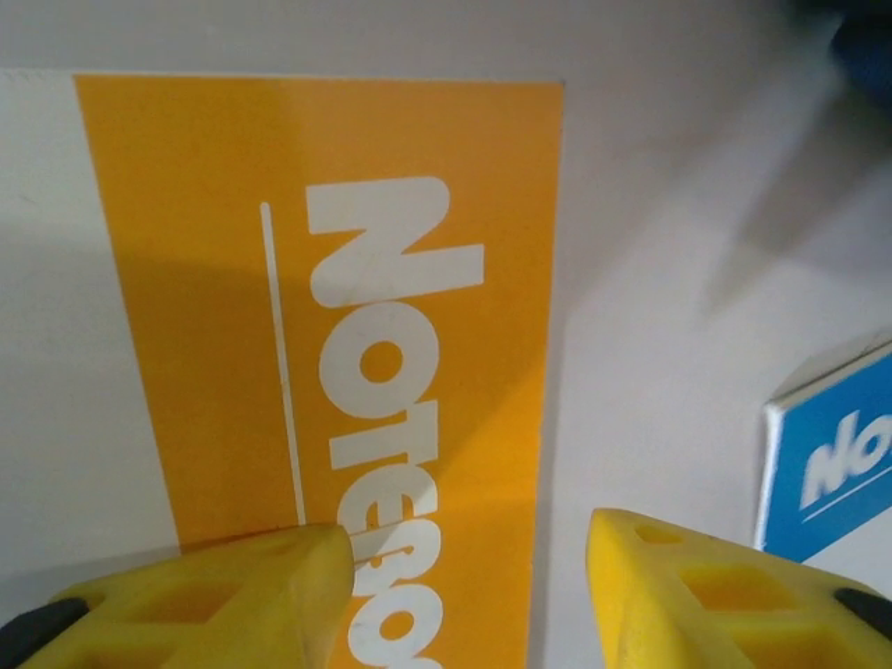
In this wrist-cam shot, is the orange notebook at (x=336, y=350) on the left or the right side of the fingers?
left

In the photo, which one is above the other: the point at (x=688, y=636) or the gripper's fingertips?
the gripper's fingertips

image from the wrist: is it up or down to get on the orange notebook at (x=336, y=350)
up

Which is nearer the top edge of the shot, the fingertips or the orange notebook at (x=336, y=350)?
the orange notebook at (x=336, y=350)

